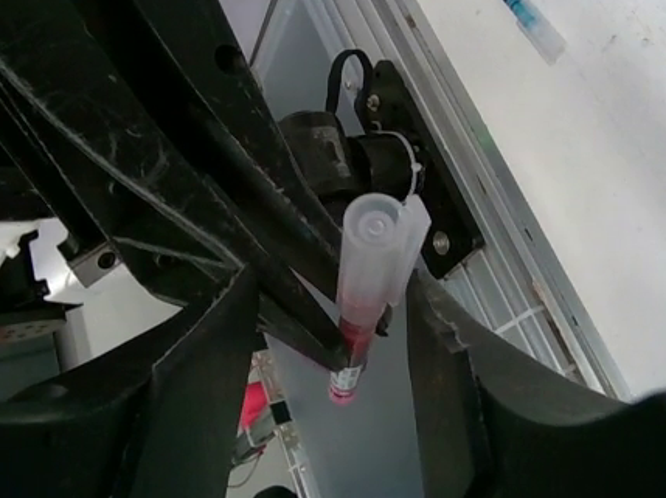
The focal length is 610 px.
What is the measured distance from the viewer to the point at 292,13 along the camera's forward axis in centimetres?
69.8

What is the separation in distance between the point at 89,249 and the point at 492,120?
33.4 centimetres

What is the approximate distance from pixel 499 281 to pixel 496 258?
0.75 inches

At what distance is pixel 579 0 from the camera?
36.4 cm

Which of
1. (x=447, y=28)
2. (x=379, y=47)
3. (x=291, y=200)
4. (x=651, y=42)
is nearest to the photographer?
(x=291, y=200)

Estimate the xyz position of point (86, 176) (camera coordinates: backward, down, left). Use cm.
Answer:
(-16.7, -2.0, 6.7)

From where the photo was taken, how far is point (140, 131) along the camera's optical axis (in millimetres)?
147

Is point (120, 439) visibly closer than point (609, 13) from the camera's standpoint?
Yes

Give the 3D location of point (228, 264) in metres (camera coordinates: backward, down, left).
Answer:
(-0.158, 0.004, 0.027)

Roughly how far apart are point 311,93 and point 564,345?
15.84 inches

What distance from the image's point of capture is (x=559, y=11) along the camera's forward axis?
37.8 centimetres

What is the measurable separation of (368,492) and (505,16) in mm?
544

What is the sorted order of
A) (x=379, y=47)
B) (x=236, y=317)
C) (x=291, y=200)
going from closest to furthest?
1. (x=236, y=317)
2. (x=291, y=200)
3. (x=379, y=47)

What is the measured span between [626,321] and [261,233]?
29.9 cm

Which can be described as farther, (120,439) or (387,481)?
(387,481)

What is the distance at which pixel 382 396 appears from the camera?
653 mm

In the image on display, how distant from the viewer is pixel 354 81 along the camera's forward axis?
583mm

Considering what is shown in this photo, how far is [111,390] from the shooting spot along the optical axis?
77mm

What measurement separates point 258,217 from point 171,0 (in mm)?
59

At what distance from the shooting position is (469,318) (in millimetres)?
108

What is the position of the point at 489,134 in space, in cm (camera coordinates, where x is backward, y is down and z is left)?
(-45.4, -8.7, -11.9)

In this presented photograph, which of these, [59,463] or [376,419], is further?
[376,419]

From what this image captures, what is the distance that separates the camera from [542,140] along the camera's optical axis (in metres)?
0.41
